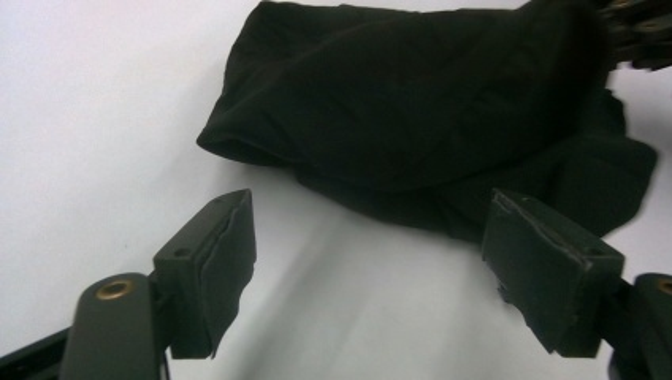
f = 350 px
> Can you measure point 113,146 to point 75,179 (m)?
About 0.023 metres.
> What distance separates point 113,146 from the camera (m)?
Somewhere near 0.165 metres.
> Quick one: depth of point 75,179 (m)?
Somewhere near 0.151 metres.
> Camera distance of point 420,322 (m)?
0.137 metres from the camera.
